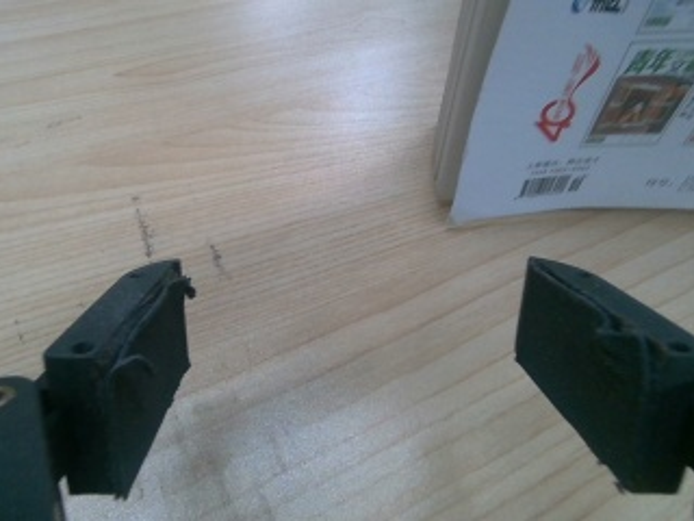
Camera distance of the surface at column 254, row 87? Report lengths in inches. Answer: Roughly 8.5 inches.
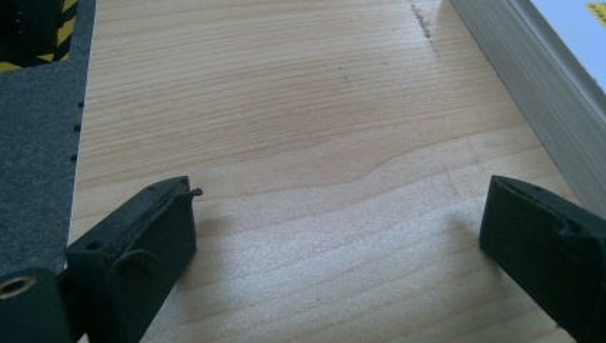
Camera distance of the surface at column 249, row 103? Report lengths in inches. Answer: Roughly 4.9 inches.
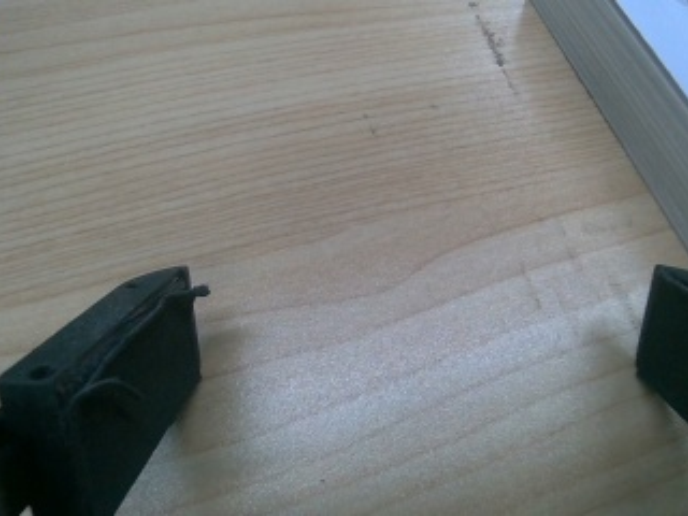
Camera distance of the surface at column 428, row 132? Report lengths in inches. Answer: Roughly 4.9 inches.
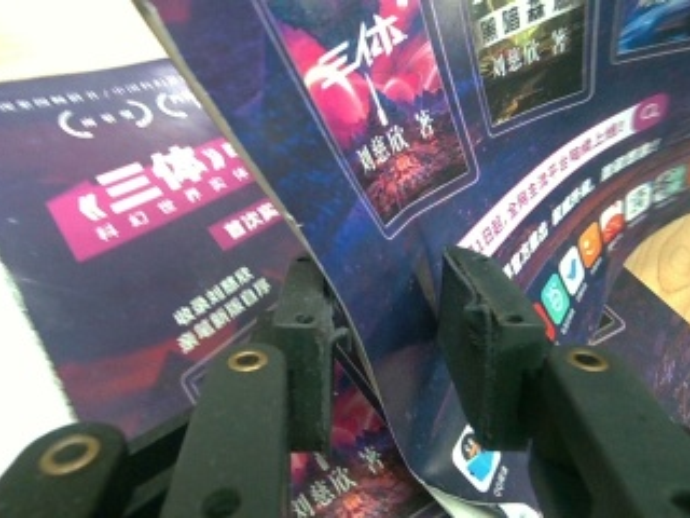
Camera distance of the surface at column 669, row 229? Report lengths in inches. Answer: Roughly 10.2 inches.
